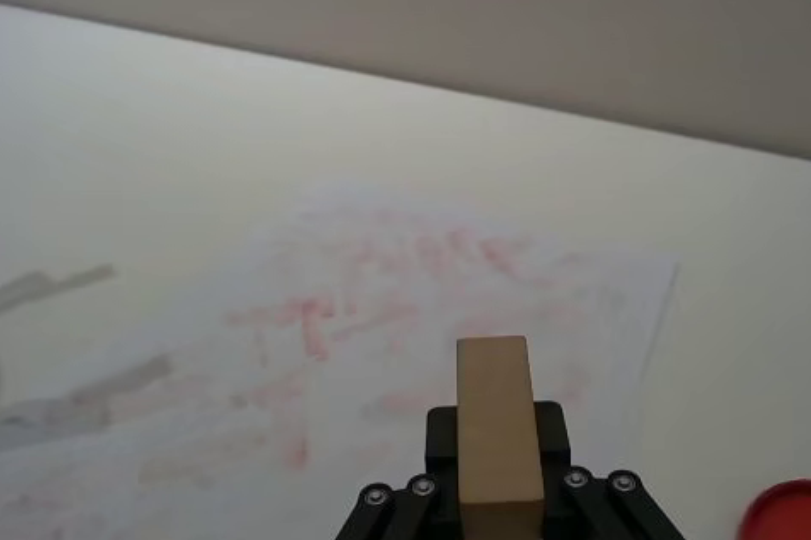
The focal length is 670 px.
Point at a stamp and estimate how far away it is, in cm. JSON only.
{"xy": [496, 433], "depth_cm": 14.8}
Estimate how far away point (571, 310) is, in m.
0.314
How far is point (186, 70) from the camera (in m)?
0.537
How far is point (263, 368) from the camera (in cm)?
27.4
